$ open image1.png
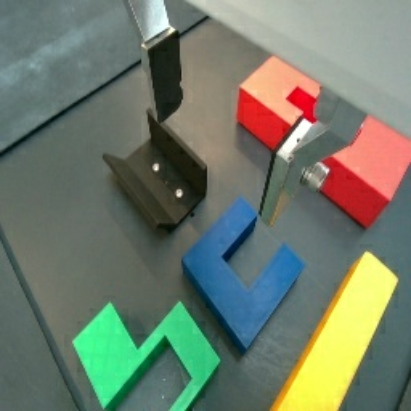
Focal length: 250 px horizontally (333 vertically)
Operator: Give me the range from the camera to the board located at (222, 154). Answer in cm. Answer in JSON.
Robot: {"estimate_cm": 39.3}
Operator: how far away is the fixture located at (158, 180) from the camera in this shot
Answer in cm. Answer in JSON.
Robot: {"estimate_cm": 36.2}
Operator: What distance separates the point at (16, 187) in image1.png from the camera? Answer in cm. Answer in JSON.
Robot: {"estimate_cm": 36.6}
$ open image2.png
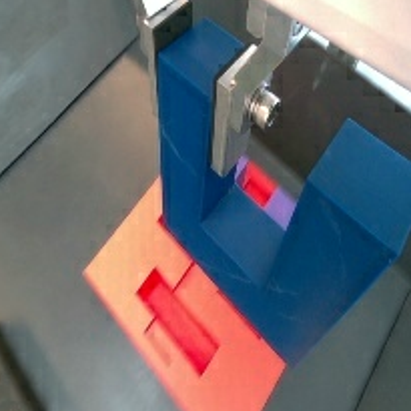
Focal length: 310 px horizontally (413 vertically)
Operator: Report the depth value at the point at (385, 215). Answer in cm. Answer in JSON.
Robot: {"estimate_cm": 9.7}
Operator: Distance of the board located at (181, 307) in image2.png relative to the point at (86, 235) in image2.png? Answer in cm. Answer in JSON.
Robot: {"estimate_cm": 16.4}
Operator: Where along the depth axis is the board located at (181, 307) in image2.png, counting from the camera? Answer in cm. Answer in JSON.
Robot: {"estimate_cm": 40.5}
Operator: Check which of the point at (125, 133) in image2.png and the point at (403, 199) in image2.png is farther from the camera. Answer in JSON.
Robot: {"estimate": "point at (125, 133) in image2.png"}
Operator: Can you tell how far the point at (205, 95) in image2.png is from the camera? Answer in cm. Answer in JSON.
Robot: {"estimate_cm": 11.4}
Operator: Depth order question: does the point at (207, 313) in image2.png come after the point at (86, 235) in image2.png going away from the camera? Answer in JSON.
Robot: {"estimate": false}
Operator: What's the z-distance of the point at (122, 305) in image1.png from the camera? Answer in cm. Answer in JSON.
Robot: {"estimate_cm": 29.3}
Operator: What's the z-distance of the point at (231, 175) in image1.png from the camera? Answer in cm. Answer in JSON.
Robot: {"estimate_cm": 37.5}
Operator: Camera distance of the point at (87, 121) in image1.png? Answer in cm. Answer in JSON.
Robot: {"estimate_cm": 42.7}
